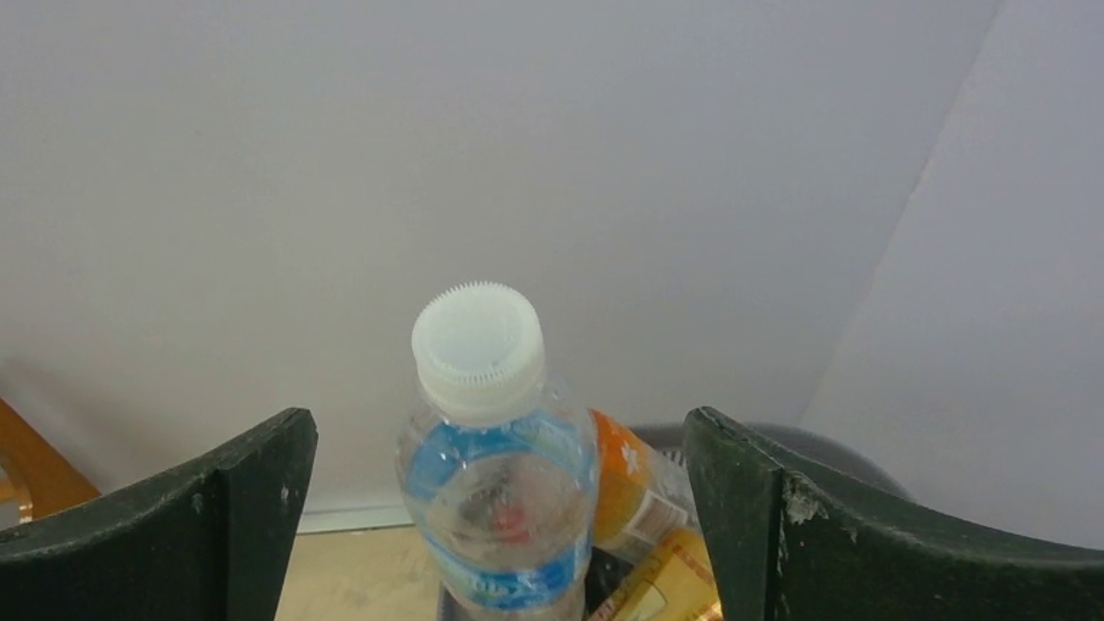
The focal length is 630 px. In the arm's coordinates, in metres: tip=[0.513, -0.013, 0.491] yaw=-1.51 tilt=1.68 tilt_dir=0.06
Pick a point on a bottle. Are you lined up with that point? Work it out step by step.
Bottle: at (495, 457)
Spot straight below the gripper: (498, 420)
Offset right in the image ≈ -0.002 m
Offset up in the image ≈ 0.010 m, after correcting for the viewing angle (in raw pixels, the point is below the landing spot)
Image right, in the arm's axes = (cos(yaw), sin(yaw)) = (cos(-1.51), sin(-1.51)) = (0.061, -0.998)
Image up, in the arm's axes = (-sin(yaw), cos(yaw)) = (0.998, 0.061)
Move = offset right × image right + offset up × image up = -0.002 × (0.061, -0.998) + 0.010 × (0.998, 0.061) = (0.010, 0.003) m
Goal = tip + move = (0.513, -0.013) + (0.010, 0.003) = (0.523, -0.010) m
Distance to move = √(0.010² + 0.003²) = 0.010 m
Lined up (within 0.02 m)? 0.010 < 0.02, so yes
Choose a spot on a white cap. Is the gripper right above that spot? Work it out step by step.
White cap: at (477, 337)
Spot straight below the gripper: (498, 420)
Offset right in the image ≈ -0.003 m
Offset up in the image ≈ 0.012 m
Image right, in the arm's axes = (cos(yaw), sin(yaw)) = (cos(-1.51), sin(-1.51)) = (0.061, -0.998)
Image up, in the arm's axes = (-sin(yaw), cos(yaw)) = (0.998, 0.061)
Move = offset right × image right + offset up × image up = -0.003 × (0.061, -0.998) + 0.012 × (0.998, 0.061) = (0.012, 0.004) m
Goal = tip + move = (0.513, -0.013) + (0.012, 0.004) = (0.525, -0.009) m
Distance to move = √(0.012² + 0.004²) = 0.013 m
Lined up (within 0.02 m)? 0.013 < 0.02, so yes
